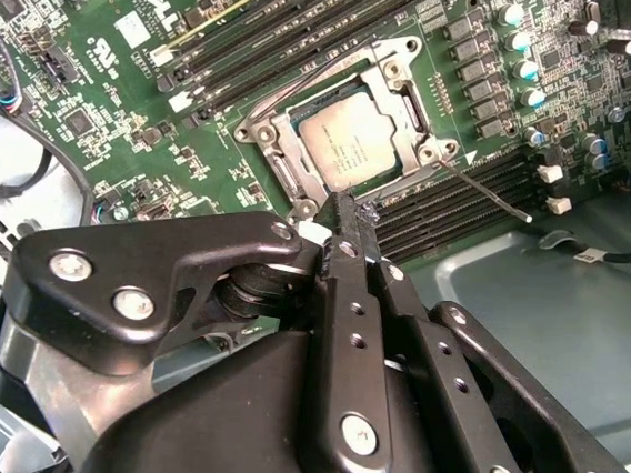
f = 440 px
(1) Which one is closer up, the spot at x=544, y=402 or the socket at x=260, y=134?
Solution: the spot at x=544, y=402
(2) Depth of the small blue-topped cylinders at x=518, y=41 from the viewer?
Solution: ~203 mm
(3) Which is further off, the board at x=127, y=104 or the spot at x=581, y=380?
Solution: the board at x=127, y=104
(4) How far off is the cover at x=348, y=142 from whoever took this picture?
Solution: ~225 mm
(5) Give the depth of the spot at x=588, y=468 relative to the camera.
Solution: ~80 mm
